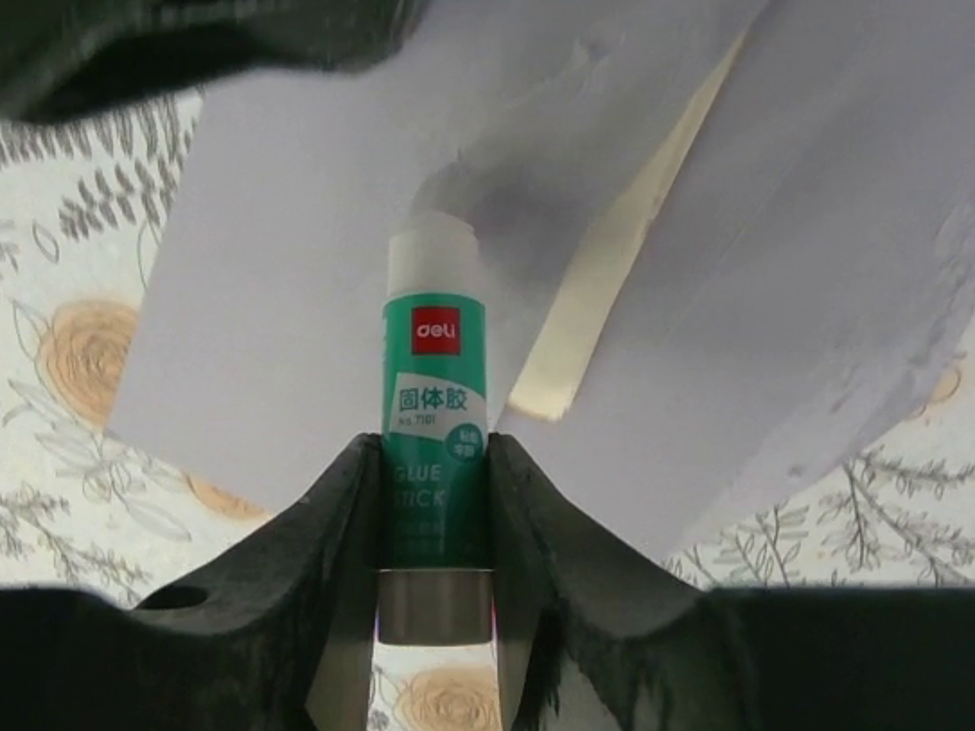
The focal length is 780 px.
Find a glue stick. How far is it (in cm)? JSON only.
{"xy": [435, 523], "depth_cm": 12.3}
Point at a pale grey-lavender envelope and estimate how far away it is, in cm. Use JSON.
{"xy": [905, 81], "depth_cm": 14.1}
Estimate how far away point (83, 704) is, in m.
0.031
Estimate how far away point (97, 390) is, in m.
0.200
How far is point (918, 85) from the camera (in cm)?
14.1
